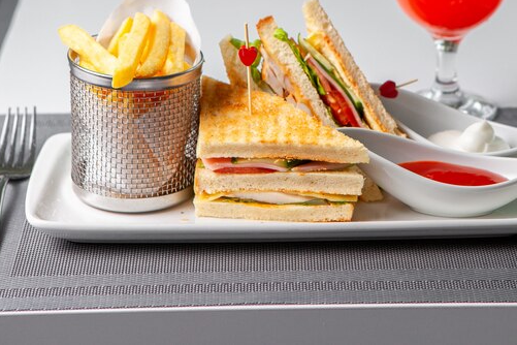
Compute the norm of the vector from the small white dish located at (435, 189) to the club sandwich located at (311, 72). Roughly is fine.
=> 12 centimeters
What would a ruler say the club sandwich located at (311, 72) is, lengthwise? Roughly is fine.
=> 13 centimeters
